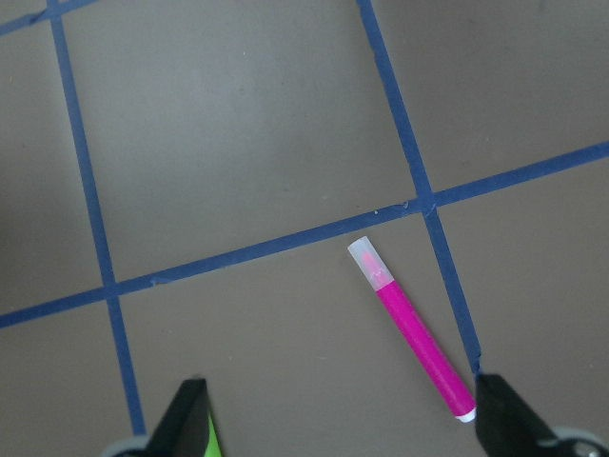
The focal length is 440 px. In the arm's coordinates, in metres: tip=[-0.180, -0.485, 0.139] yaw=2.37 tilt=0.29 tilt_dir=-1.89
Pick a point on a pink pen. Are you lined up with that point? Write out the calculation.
Pink pen: pixel (451, 387)
Spot straight below the gripper: (353, 344)
Error right in the image ≈ 0.060 m
Error up in the image ≈ -0.026 m
Image right, in the arm's axes = (cos(yaw), sin(yaw)) = (cos(2.37), sin(2.37)) = (-0.717, 0.697)
Image up, in the arm's axes = (-sin(yaw), cos(yaw)) = (-0.697, -0.717)
Move = error right × image right + error up × image up = 0.060 × (-0.717, 0.697) + (-0.026) × (-0.697, -0.717) = (-0.025, 0.060) m
Target = tip + move = (-0.180, -0.485) + (-0.025, 0.060) = (-0.205, -0.425) m
Length of the move = √((-0.025)² + 0.060²) = 0.065 m
Lined up (within 0.02 m)? 0.065 ≥ 0.02, so no
